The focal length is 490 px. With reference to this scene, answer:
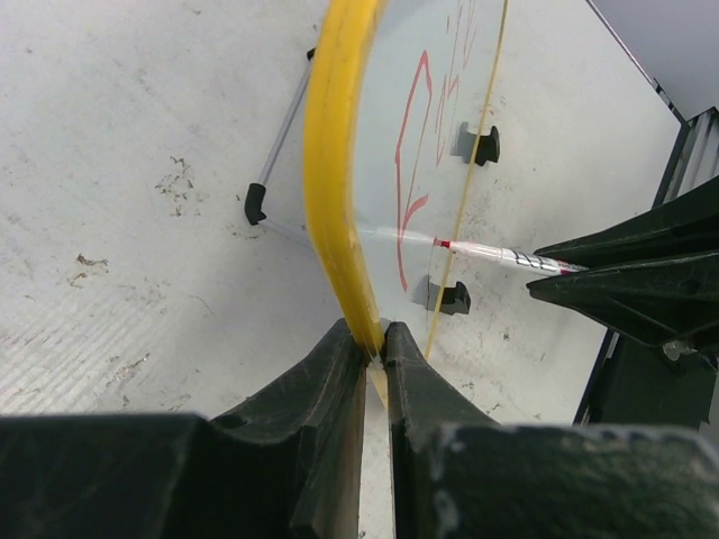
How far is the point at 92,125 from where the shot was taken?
28.4cm

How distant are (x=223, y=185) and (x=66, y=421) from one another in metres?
0.288

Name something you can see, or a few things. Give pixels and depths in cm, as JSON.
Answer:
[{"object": "thin metal leg", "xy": [284, 130], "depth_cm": 33.6}]

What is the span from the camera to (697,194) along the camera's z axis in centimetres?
22.8

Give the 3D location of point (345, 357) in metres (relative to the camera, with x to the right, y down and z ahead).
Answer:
(-0.003, 0.020, 0.108)

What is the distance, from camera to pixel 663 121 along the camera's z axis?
23.02 inches

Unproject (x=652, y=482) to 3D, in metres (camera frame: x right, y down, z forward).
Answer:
(0.018, 0.013, 0.029)

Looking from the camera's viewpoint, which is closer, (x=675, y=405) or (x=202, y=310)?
(x=202, y=310)

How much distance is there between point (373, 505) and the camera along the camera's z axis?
0.054m

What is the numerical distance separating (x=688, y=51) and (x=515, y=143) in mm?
369

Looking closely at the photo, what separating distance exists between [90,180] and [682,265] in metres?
0.311

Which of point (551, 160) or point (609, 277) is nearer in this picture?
point (609, 277)

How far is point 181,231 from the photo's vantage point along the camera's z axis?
292mm

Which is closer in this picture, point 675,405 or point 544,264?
point 544,264

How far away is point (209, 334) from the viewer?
0.286m

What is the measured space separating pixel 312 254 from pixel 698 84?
2.045 feet

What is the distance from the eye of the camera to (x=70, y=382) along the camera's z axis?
0.251 metres

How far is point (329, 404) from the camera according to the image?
0.083 m
